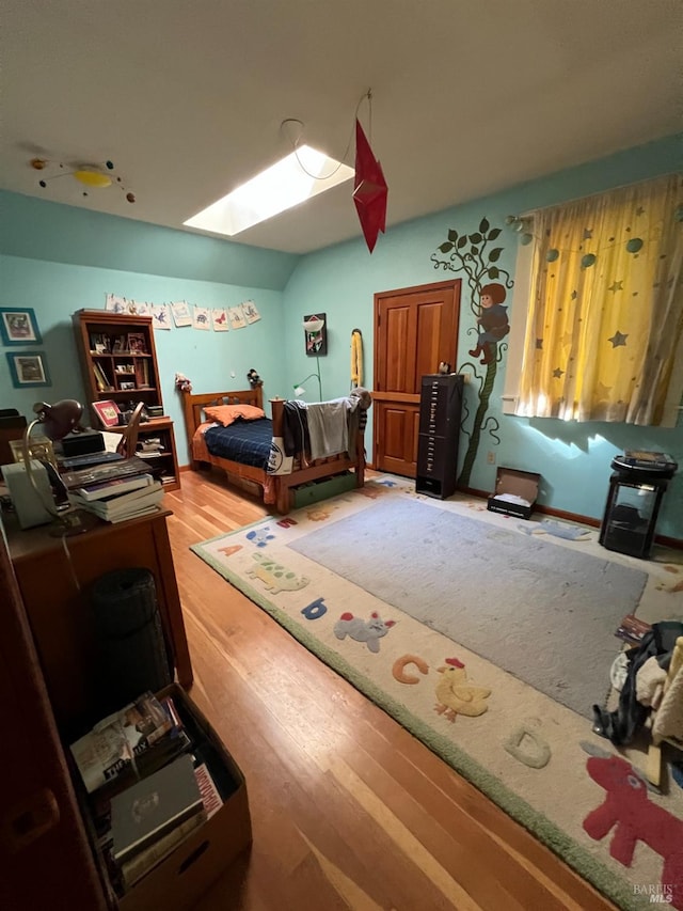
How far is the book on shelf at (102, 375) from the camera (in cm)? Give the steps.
Endpoints: (93, 362), (109, 391)
True span ≈ 31.5 cm
Span in the image = sqrt((109 - 93)^2 + (391 - 362)^2) = 33 px
Focal length ≈ 360 px
Distance from the camera = focal length * true span / span in the image = 360 * 31.5 / 33 = 343.6 cm
